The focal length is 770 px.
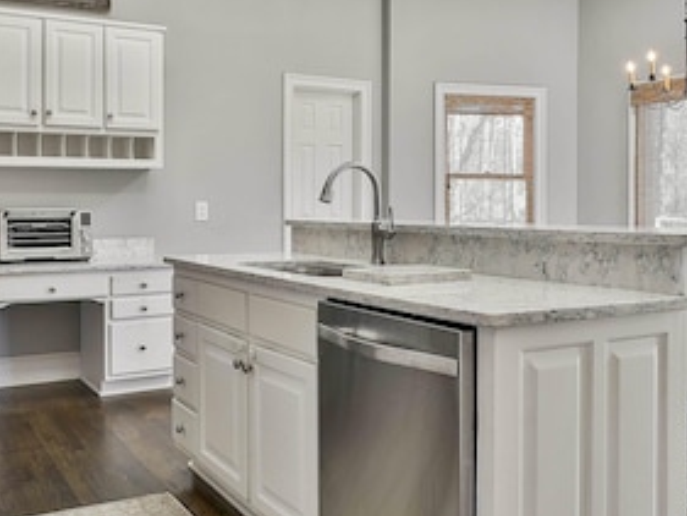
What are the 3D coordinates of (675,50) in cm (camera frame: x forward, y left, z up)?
(600, -254, 161)

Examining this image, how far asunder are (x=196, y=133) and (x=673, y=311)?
409 centimetres

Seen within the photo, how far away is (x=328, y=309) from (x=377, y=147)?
14.1ft

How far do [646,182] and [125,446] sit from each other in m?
4.57

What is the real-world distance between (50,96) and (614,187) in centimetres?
453

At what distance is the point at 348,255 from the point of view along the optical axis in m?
3.39

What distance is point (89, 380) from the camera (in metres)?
4.89

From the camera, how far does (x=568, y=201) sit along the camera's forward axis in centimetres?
697

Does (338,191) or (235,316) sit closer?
(235,316)

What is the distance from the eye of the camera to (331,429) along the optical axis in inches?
86.3

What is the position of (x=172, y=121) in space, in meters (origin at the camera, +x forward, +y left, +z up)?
(5.34, 1.21, 0.97)

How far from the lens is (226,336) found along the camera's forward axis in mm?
2835

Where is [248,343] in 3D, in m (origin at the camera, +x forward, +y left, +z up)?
(2.67, 0.33, -0.29)

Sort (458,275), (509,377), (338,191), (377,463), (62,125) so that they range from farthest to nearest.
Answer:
(338,191) → (62,125) → (458,275) → (377,463) → (509,377)

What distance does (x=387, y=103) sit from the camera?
6299 millimetres

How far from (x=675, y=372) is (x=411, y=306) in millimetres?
690

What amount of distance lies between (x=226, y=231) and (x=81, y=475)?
2.57 m

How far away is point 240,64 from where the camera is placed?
5613mm

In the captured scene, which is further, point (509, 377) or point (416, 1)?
point (416, 1)

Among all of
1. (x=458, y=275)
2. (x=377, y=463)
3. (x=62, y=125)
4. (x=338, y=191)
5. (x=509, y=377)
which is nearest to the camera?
(x=509, y=377)

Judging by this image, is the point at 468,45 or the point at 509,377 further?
the point at 468,45

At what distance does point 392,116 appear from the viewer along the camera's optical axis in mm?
6288

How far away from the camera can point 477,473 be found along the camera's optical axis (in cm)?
174
